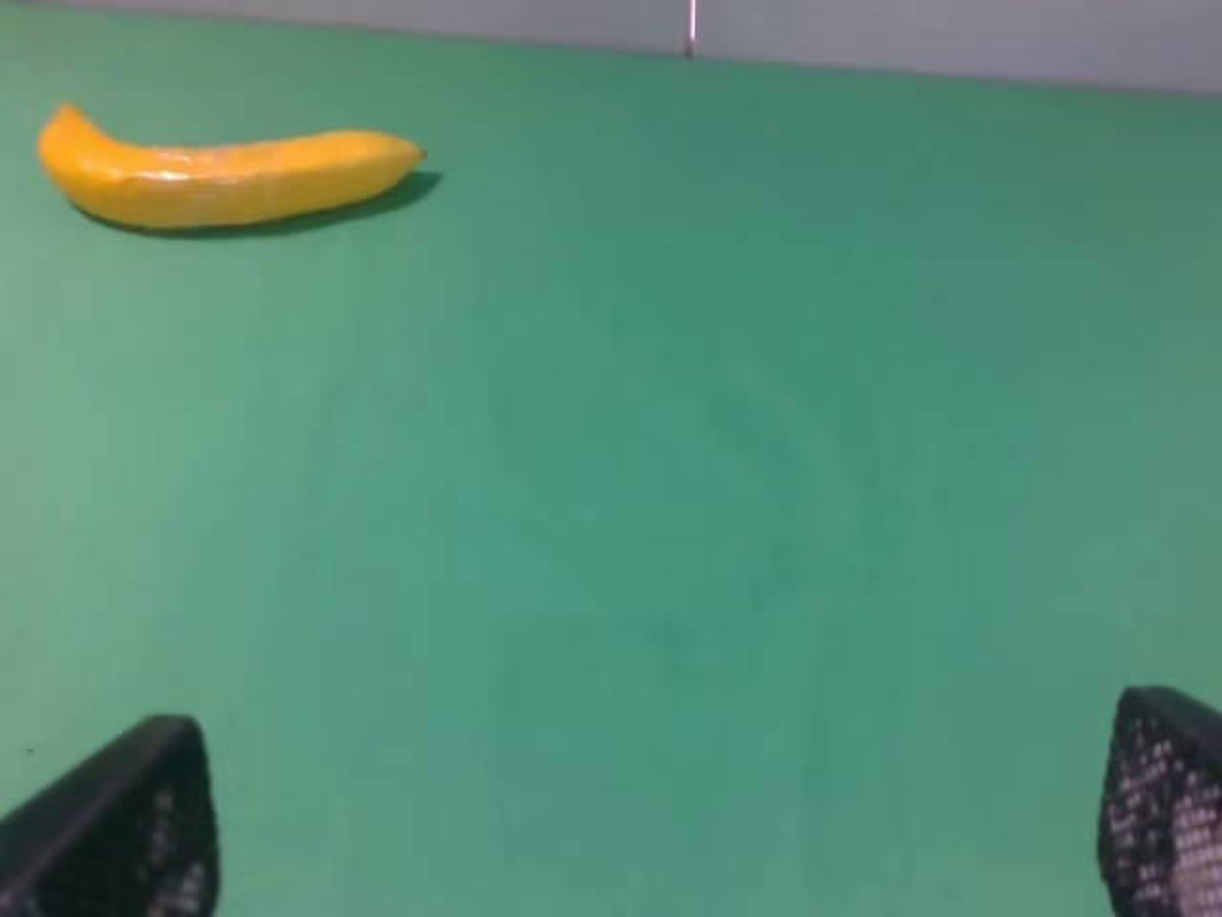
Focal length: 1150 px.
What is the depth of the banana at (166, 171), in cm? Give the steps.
Actual size: about 16.1 cm
Edge pixels: (43, 160), (383, 191)
Size in pixels = sqrt((383 - 43)^2 + (191 - 160)^2) = 341 px
Depth = focal length * actual size / size in pixels = 1150 * 16.1 / 341 = 54.3 cm
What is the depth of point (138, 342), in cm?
51.3
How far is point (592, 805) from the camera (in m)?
0.366
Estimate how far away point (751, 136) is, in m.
0.611
